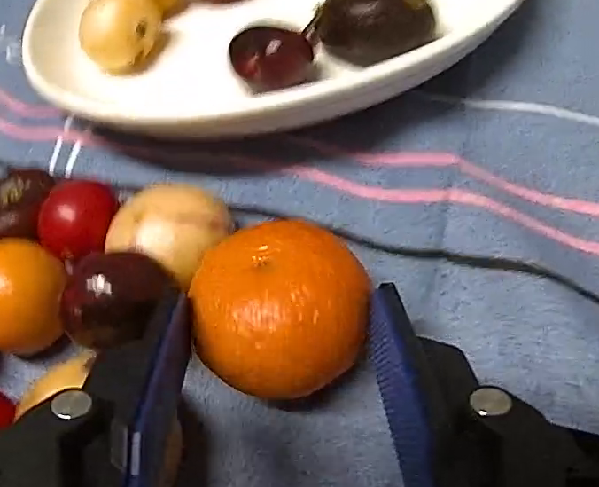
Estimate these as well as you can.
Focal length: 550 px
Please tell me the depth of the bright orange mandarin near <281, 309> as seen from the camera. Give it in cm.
11.9 cm

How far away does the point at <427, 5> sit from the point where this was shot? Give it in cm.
18.1 cm

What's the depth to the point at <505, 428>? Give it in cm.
7.6 cm

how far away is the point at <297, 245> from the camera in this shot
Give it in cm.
12.8 cm

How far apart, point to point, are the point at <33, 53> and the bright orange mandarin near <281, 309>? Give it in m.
0.181 m

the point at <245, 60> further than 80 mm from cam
yep

